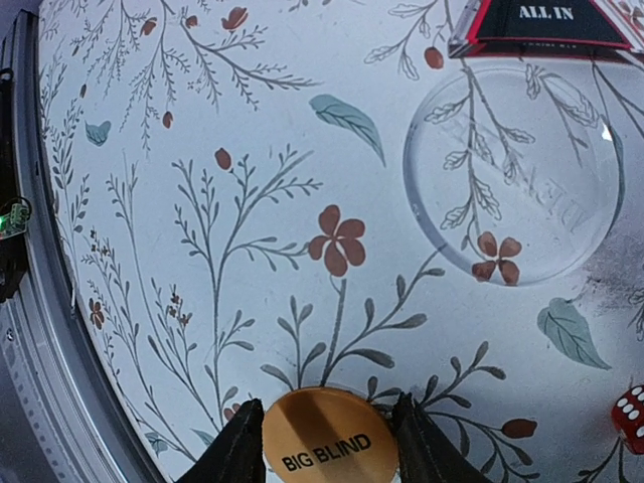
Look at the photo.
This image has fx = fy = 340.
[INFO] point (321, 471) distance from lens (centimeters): 9.4
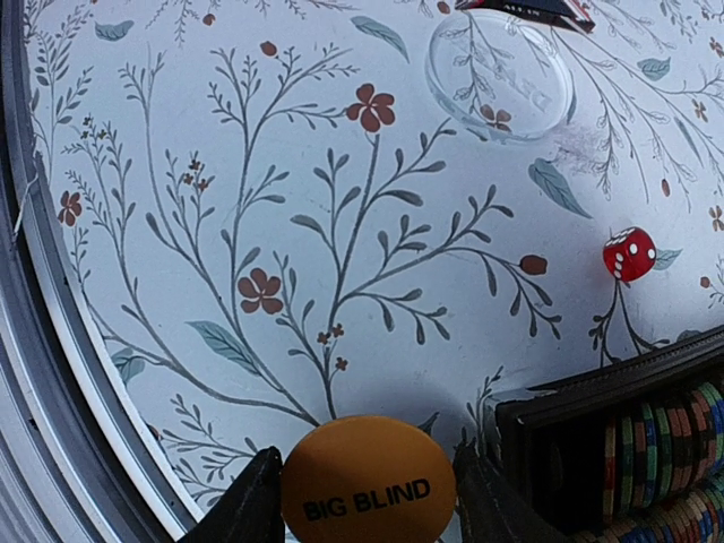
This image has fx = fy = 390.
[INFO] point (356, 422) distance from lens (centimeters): 8.8
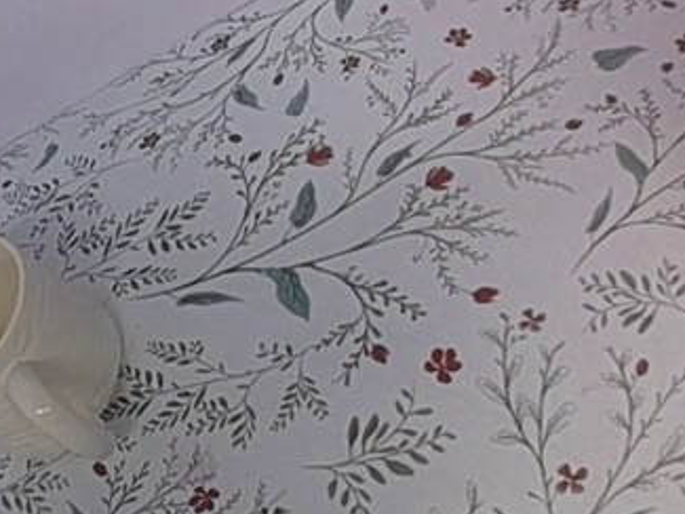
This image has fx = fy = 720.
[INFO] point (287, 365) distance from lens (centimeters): 34.9
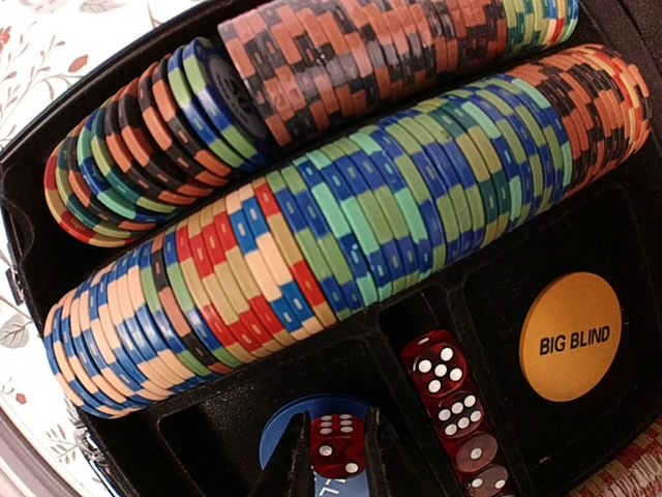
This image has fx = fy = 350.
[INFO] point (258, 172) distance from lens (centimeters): 8.8
